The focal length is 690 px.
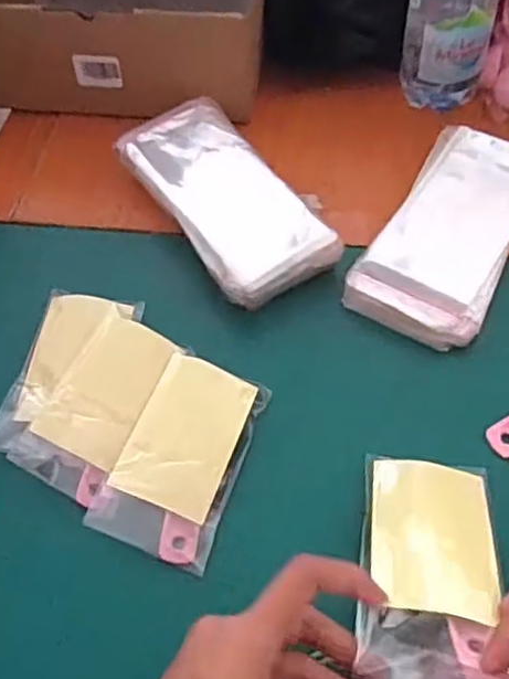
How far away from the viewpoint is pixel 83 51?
542 millimetres

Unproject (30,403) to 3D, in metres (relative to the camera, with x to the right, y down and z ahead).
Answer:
(-0.140, 0.040, 0.426)

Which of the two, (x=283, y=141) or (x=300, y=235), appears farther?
(x=283, y=141)

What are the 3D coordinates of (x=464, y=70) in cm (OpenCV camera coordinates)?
(16.7, -21.5, 53.9)

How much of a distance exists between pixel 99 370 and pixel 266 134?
10.40 inches

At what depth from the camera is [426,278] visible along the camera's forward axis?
46.7 centimetres

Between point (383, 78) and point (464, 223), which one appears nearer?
point (464, 223)

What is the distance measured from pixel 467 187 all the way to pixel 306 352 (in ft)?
0.582

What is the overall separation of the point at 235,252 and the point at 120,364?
0.350 ft

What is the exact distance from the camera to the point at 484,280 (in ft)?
1.534

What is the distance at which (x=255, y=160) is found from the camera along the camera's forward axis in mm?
508

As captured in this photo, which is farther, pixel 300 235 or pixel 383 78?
pixel 383 78

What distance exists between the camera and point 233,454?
410 mm

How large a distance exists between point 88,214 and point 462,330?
0.294m

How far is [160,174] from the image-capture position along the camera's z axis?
0.502 m

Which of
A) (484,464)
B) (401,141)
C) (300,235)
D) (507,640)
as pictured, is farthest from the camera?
(401,141)

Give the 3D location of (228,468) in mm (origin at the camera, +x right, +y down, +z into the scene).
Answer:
(-16, 74, 407)

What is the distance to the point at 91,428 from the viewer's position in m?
0.409

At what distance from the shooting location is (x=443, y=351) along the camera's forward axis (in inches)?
17.91

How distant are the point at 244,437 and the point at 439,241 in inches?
7.82

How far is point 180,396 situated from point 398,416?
136 millimetres

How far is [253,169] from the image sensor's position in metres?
0.502

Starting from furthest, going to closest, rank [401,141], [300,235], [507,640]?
1. [401,141]
2. [300,235]
3. [507,640]
